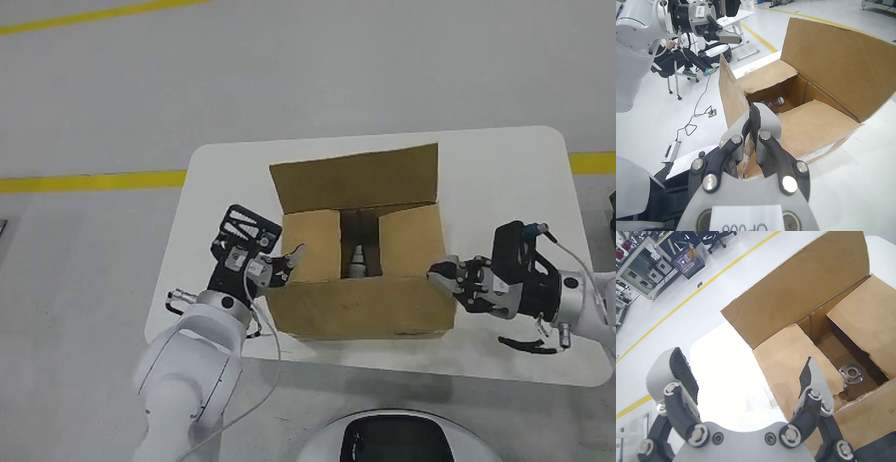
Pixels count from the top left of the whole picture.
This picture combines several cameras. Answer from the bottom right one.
**Question:** How far is the round metal flange at pixel 850,374 to pixel 681,290?
**Answer:** around 9.5 feet

**Question:** Pixel 844,275 and the round metal flange at pixel 850,374: which is further from the camera?
**Answer:** the round metal flange at pixel 850,374

**Question:** Along the viewing direction, how far away is pixel 681,290?
**Answer:** around 7.6 feet

**Question:** I need the actual distance from pixel 815,378 to pixel 844,275, not the on-screen one.
**Answer:** around 0.9 feet

**Question:** Tell me: pixel 757,241 or pixel 815,378, which is nearer the camera?
**Answer:** pixel 815,378

**Question:** When you look at this photo, can you tell me which of the two, pixel 721,392 or pixel 646,247, is positioned farther away from the camera that took it?
**Answer:** pixel 646,247

**Question:** Report the depth value at pixel 648,242.
**Answer:** around 6.7 feet

**Question:** Compute the norm of the vector from pixel 648,242 to pixel 721,392.
**Answer:** around 10.7 feet

